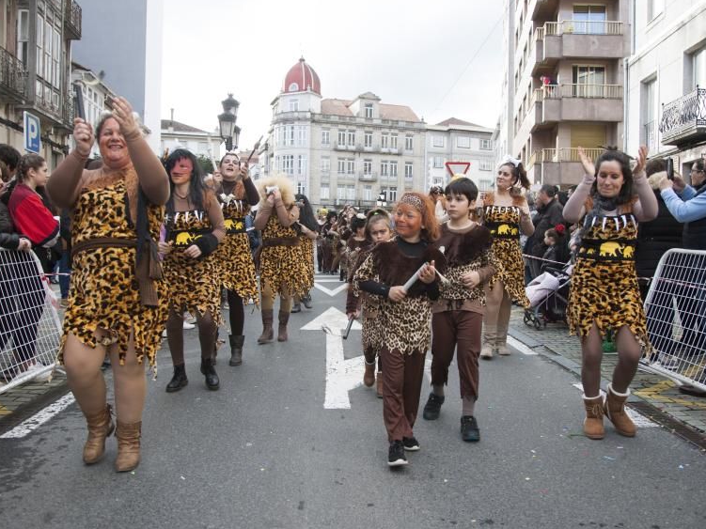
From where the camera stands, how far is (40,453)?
4406mm

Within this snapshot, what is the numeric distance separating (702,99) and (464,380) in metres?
16.0

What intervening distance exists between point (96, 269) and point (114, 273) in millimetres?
99

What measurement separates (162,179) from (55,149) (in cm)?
2658

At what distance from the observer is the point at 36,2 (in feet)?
77.2

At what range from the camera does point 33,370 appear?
5.98 metres

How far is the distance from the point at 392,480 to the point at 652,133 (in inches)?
826

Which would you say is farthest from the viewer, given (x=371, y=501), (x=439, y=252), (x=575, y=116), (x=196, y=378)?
(x=575, y=116)

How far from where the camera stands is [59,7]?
2730 cm

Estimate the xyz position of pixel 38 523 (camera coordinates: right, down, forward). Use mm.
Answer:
(-1485, 1225, 3344)

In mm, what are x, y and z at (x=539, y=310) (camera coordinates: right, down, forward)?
(2662, 659, 9981)

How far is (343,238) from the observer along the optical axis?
14.2m

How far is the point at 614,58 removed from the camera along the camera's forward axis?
113ft

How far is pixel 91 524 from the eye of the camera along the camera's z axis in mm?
3325

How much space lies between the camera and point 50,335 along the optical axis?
6.33m

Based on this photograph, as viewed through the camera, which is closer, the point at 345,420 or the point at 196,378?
the point at 345,420

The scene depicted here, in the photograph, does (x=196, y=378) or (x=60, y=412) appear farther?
(x=196, y=378)

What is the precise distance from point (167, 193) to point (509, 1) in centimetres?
5300

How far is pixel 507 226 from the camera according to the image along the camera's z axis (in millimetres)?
7698

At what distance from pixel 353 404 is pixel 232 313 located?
2063 millimetres

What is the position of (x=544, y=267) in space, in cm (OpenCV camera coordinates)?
(279, 4, 1014)

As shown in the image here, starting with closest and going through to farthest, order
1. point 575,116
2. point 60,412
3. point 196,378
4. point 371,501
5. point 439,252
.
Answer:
point 371,501, point 439,252, point 60,412, point 196,378, point 575,116
